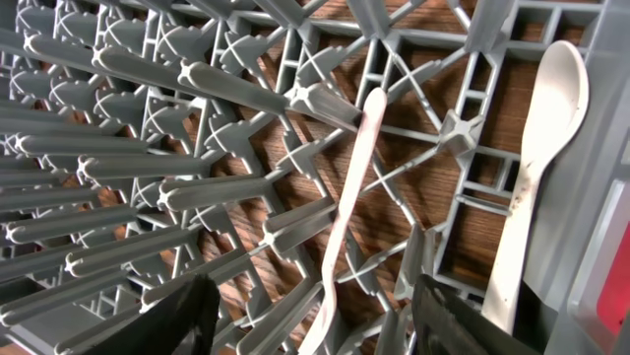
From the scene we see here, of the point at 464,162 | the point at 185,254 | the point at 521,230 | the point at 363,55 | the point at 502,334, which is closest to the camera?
the point at 502,334

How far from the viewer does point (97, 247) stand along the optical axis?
0.580ft

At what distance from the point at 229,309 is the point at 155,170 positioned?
0.118 metres

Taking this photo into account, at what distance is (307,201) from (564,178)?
0.442 ft

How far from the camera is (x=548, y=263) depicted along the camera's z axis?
4.94 inches

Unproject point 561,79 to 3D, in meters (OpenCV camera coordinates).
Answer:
(0.107, -0.043, 0.138)

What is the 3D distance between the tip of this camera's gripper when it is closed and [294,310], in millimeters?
79

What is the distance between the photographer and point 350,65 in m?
0.195

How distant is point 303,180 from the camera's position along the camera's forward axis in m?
0.210

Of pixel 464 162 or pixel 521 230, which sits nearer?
pixel 521 230

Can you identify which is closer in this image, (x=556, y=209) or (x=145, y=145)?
(x=556, y=209)

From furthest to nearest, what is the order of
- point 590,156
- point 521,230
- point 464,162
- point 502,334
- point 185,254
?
point 185,254
point 464,162
point 521,230
point 590,156
point 502,334

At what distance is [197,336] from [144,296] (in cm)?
7.6

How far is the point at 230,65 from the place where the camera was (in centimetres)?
20.1

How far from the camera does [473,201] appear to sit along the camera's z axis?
160 millimetres

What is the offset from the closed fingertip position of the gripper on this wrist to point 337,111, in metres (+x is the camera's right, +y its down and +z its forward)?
(0.010, -0.062, 0.038)

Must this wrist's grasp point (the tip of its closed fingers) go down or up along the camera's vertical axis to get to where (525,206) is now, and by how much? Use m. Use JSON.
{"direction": "up", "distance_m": 0.021}

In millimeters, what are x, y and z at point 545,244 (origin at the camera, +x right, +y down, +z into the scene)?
(96, 27, 132)

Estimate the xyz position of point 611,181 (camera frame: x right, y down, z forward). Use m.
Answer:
(0.098, 0.001, 0.105)

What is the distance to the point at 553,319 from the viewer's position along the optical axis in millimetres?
117

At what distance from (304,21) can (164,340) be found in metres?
0.179

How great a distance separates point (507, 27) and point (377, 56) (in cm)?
6.4

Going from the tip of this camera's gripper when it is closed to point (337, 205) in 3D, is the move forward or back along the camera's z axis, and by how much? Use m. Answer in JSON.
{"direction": "forward", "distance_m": 0.078}

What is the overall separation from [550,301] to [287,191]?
148 millimetres

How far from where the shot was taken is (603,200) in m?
0.107

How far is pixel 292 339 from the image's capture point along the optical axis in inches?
8.49

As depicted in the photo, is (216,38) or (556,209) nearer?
(556,209)
